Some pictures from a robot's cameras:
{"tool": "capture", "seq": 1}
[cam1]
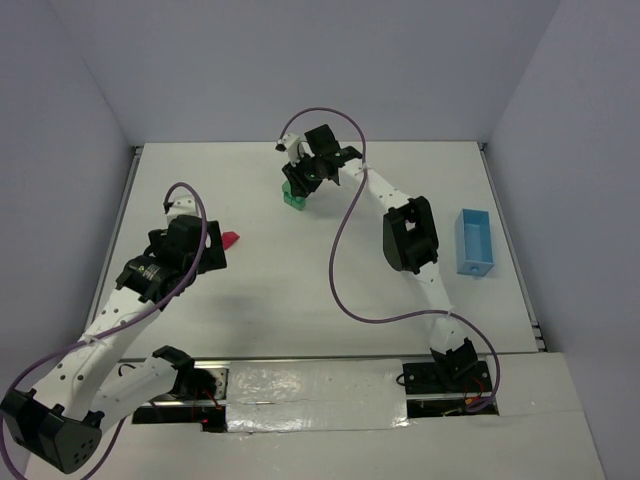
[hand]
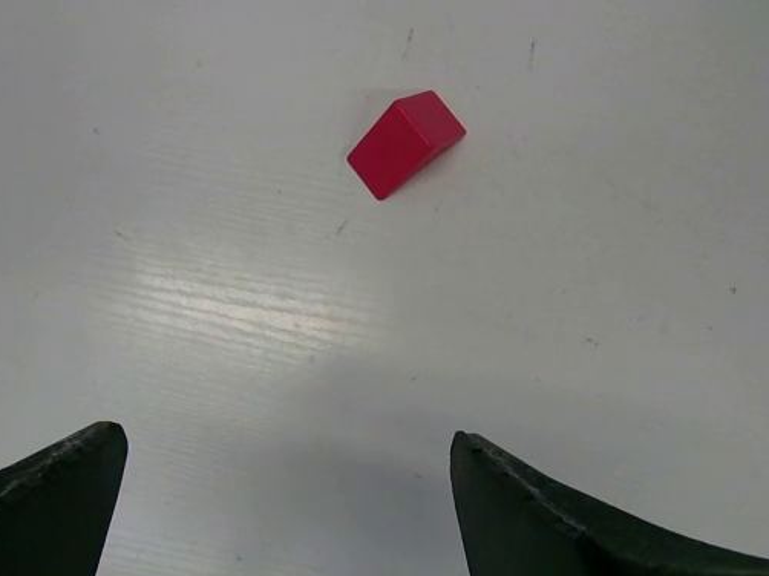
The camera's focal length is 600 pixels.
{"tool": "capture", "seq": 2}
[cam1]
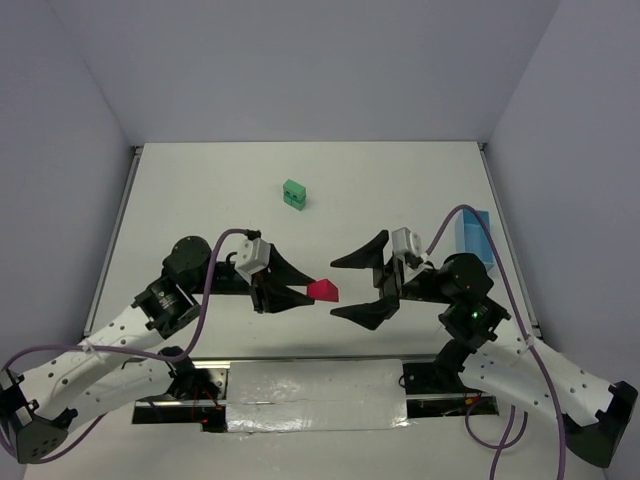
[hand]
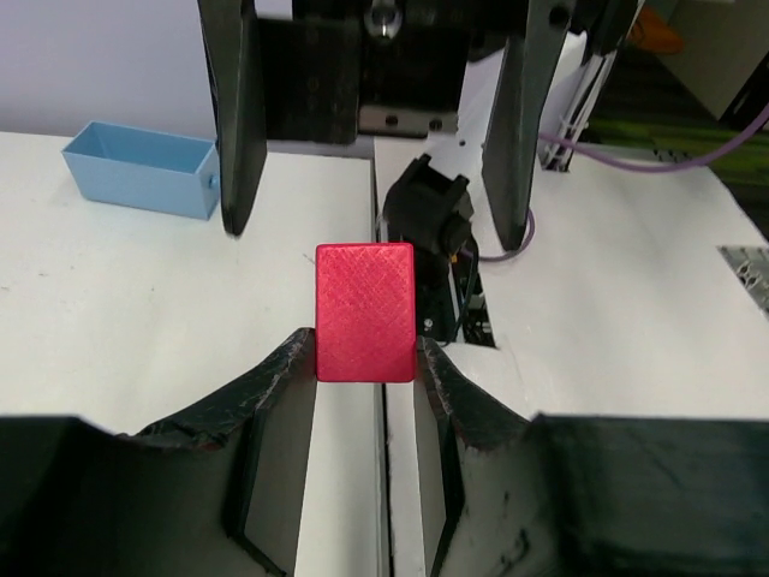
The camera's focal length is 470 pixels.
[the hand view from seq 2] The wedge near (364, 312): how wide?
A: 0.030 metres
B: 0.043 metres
A
